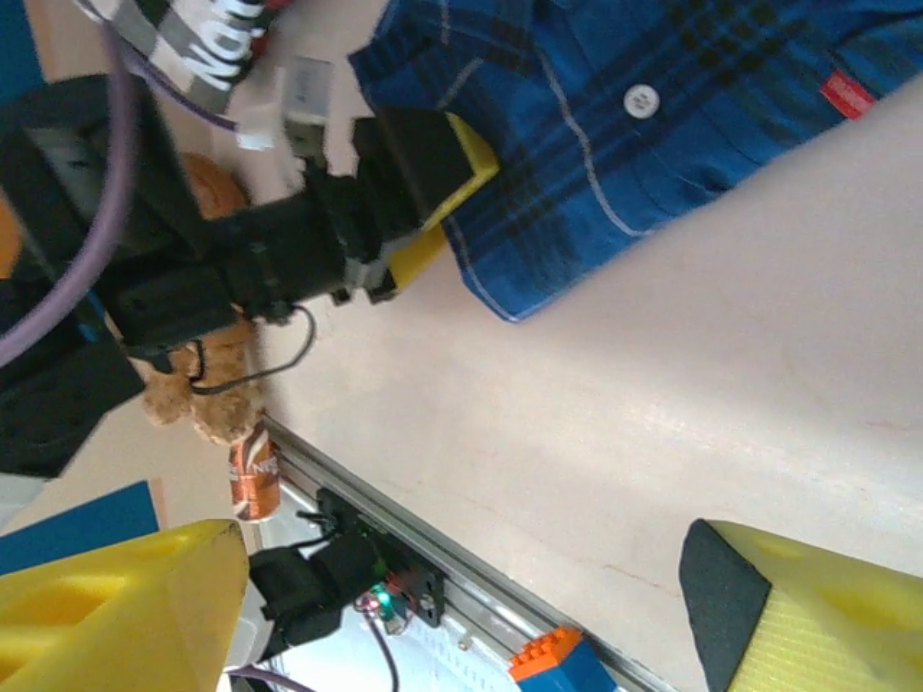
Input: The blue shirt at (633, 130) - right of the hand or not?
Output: yes
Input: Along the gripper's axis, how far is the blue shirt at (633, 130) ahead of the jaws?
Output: Around 0.193 m forward.
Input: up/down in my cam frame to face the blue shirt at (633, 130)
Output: I'd say up.
